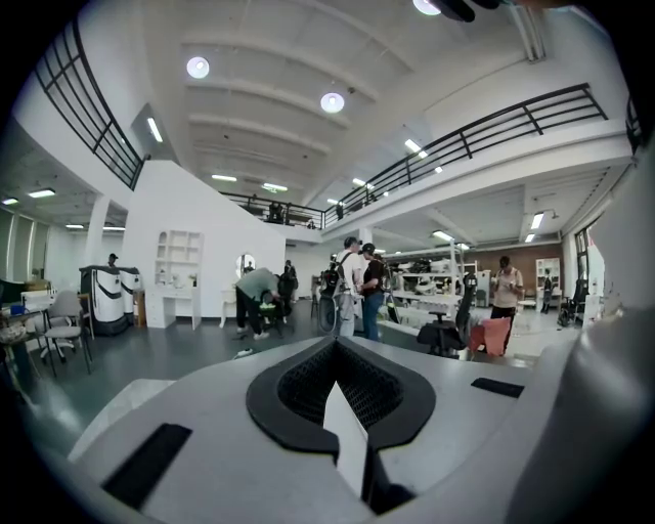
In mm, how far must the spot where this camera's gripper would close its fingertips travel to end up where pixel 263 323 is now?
3693

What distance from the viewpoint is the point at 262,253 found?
376.9cm

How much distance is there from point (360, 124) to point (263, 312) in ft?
22.026

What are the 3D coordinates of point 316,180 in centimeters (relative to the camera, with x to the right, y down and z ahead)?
(-77.8, -408.6, 738.0)

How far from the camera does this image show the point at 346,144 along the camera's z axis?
17.477 feet

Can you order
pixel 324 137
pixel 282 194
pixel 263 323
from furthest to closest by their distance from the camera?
pixel 282 194 → pixel 324 137 → pixel 263 323

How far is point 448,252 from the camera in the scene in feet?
8.174

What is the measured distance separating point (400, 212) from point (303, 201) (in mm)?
6993

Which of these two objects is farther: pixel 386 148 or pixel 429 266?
pixel 386 148

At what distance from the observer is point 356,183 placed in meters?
8.208

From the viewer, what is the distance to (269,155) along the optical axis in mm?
6099

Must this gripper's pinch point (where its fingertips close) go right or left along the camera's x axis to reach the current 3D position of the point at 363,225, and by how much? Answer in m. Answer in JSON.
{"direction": "right", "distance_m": 0.870}

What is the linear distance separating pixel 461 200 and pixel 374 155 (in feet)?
17.996

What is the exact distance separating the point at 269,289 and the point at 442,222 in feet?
15.137

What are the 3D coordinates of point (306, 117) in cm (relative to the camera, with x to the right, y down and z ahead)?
(-93.9, -528.9, 446.1)

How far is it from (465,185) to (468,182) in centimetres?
7.7

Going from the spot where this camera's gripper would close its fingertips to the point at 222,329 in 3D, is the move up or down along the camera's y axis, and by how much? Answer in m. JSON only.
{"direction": "down", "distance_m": 1.364}

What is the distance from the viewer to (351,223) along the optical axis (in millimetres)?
4592

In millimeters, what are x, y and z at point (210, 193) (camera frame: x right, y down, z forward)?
(-2967, -1626, 3040)

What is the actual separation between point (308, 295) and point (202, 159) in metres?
8.513

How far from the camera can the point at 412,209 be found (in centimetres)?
292.2

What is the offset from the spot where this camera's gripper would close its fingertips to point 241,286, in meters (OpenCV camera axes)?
(-1.621, 0.402, 2.391)

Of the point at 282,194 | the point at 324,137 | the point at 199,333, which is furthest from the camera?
the point at 282,194

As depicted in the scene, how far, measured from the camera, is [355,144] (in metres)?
4.949

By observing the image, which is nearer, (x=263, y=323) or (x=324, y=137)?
(x=263, y=323)

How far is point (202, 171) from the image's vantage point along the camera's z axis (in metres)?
6.131

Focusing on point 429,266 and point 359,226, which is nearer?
point 429,266
